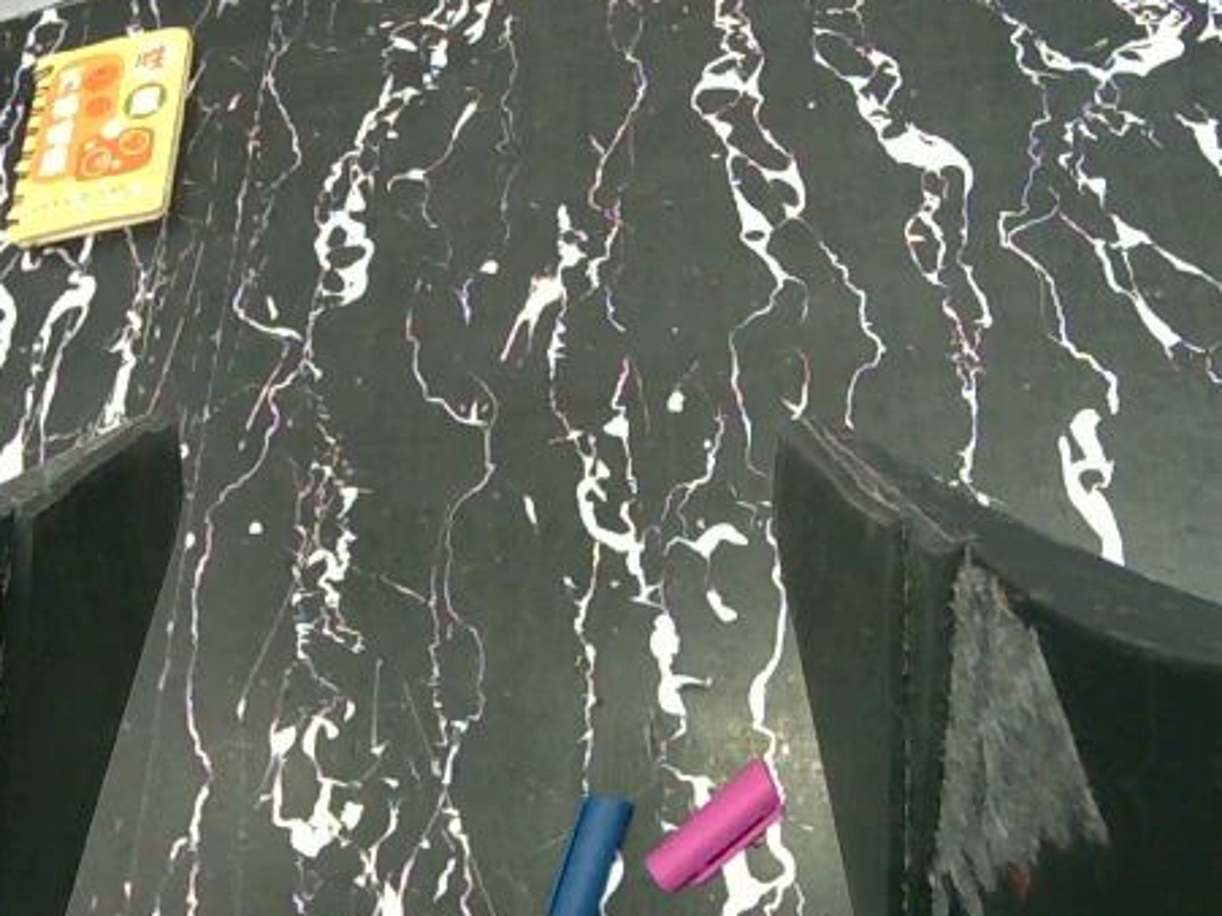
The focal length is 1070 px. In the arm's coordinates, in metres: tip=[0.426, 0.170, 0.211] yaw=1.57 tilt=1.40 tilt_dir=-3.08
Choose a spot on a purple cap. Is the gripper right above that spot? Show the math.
Purple cap: pixel (713, 825)
Going straight down, the gripper lands at: (715, 679)
Error right in the image ≈ -0.003 m
Error up in the image ≈ -0.039 m
Image right, in the arm's axes = (cos(yaw), sin(yaw)) = (cos(1.57), sin(1.57)) = (0.001, 1.000)
Image up, in the arm's axes = (-sin(yaw), cos(yaw)) = (-1.000, 0.001)
Move = error right * image right + error up * image up = -0.003 * (0.001, 1.000) + (-0.039) * (-1.000, 0.001) = (0.039, -0.003) m
Target = tip + move = (0.426, 0.170) + (0.039, -0.003) = (0.465, 0.167) m
Length of the move = sqrt(0.039^2 + (-0.003)^2) = 0.039 m
Lined up (within 0.02 m)? 0.039 >= 0.02, so no
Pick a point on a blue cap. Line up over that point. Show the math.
Blue cap: pixel (589, 868)
Going straight down, the gripper lands at: (715, 679)
Error right in the image ≈ -0.038 m
Error up in the image ≈ -0.049 m
Image right, in the arm's axes = (cos(yaw), sin(yaw)) = (cos(1.57), sin(1.57)) = (0.001, 1.000)
Image up, in the arm's axes = (-sin(yaw), cos(yaw)) = (-1.000, 0.001)
Move = error right * image right + error up * image up = -0.038 * (0.001, 1.000) + (-0.049) * (-1.000, 0.001) = (0.049, -0.038) m
Target = tip + move = (0.426, 0.170) + (0.049, -0.038) = (0.475, 0.132) m
Length of the move = sqrt(0.049^2 + (-0.038)^2) = 0.062 m
Lined up before moving (within 0.02 m)? 0.062 >= 0.02, so no
